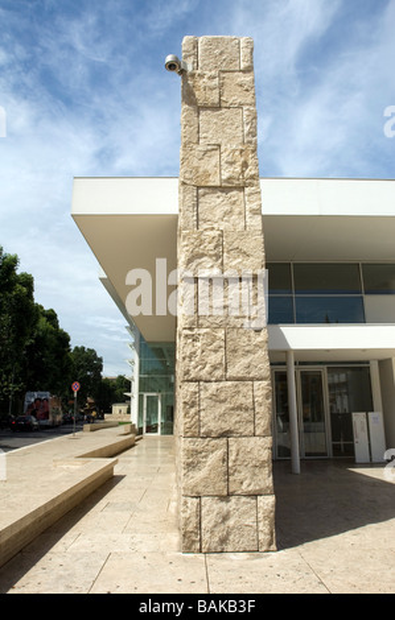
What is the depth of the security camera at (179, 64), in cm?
559.0
